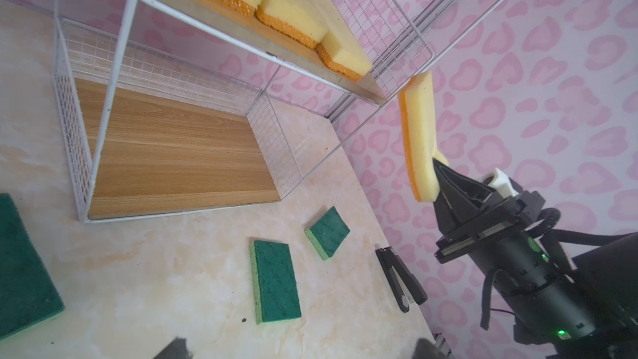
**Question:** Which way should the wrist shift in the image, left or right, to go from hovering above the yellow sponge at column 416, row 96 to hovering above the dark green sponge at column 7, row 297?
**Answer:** left

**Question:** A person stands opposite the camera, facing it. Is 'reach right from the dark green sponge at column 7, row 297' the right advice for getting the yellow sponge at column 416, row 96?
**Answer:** no

